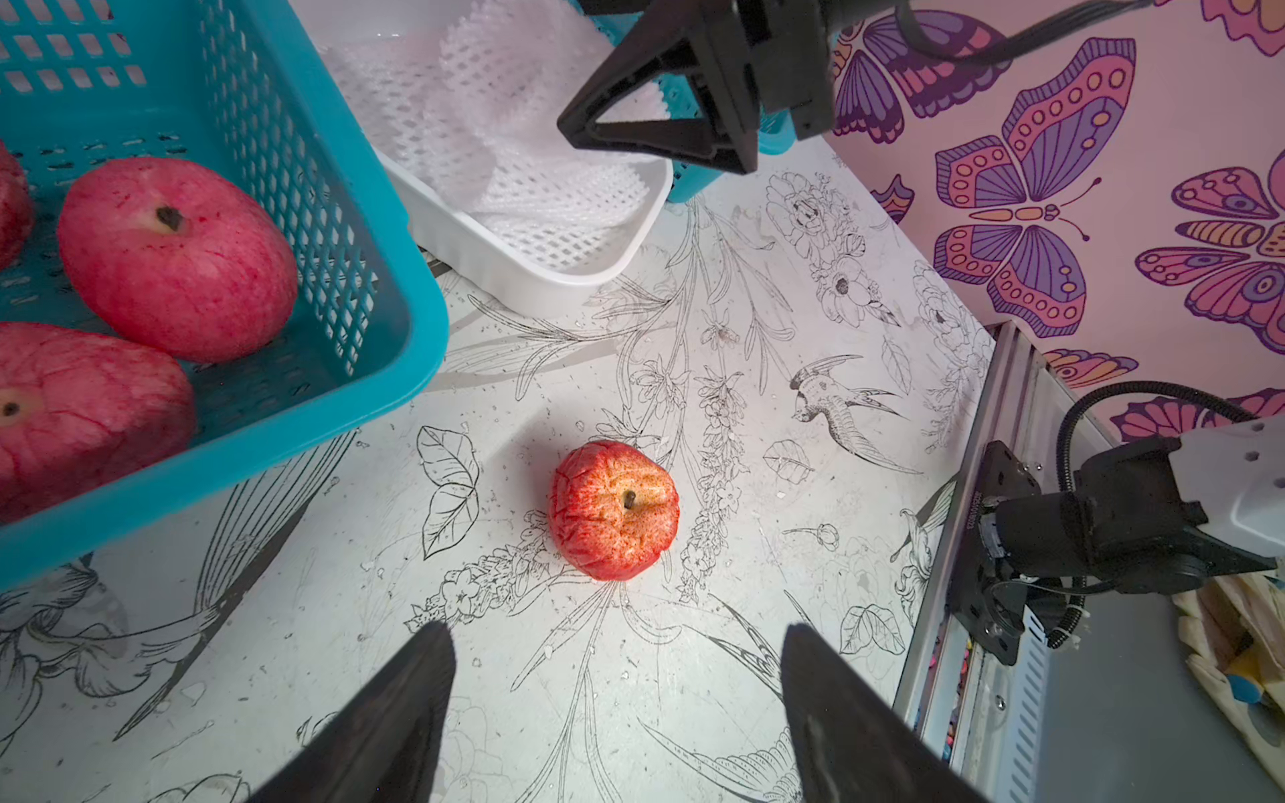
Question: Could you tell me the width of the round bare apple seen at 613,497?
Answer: 64 millimeters, roughly.

